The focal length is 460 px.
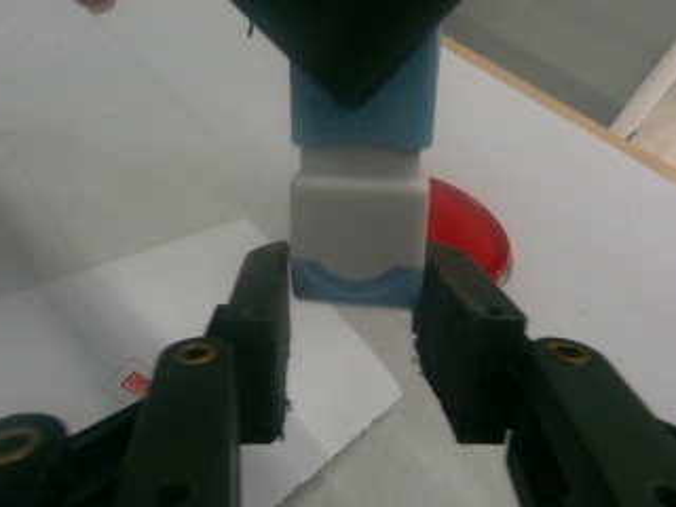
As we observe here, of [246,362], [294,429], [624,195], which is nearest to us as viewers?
[246,362]

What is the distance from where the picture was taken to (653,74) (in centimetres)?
141.2

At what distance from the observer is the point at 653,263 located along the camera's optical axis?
27.1cm

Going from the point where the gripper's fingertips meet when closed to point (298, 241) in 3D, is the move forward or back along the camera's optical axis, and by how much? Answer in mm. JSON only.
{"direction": "back", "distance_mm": 35}

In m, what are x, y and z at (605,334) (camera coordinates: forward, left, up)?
(0.216, -0.122, -0.037)

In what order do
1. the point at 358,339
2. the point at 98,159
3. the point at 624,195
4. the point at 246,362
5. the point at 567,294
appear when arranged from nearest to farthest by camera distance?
the point at 246,362 → the point at 358,339 → the point at 98,159 → the point at 567,294 → the point at 624,195

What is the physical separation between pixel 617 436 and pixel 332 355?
0.117m

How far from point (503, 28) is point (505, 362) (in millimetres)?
1708

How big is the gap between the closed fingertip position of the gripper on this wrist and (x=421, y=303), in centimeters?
2.5

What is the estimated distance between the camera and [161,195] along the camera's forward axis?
0.200 meters

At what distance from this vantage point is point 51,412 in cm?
12.5

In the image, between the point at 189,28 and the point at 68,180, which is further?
the point at 189,28

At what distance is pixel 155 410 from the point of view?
0.181 ft

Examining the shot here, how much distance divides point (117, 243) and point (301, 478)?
111mm

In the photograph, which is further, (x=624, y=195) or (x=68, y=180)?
(x=624, y=195)

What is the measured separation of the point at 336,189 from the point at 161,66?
25.7cm

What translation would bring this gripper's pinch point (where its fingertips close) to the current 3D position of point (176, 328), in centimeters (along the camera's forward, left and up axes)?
(4.2, 5.8, -1.9)

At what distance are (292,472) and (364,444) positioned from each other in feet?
0.087

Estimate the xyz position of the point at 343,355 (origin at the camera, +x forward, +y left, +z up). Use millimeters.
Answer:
(166, -2, -37)

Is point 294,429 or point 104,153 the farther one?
point 104,153

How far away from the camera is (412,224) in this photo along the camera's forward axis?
7.6 cm

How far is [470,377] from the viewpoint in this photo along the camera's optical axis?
7.5 cm

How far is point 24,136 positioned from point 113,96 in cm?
5.5

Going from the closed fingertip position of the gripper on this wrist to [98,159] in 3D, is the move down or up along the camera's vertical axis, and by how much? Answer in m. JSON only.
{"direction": "up", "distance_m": 0.050}

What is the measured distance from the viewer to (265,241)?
0.648 feet

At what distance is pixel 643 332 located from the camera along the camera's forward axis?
0.224 metres

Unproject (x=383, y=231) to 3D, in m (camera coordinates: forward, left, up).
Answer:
(0.076, -0.007, 0.004)
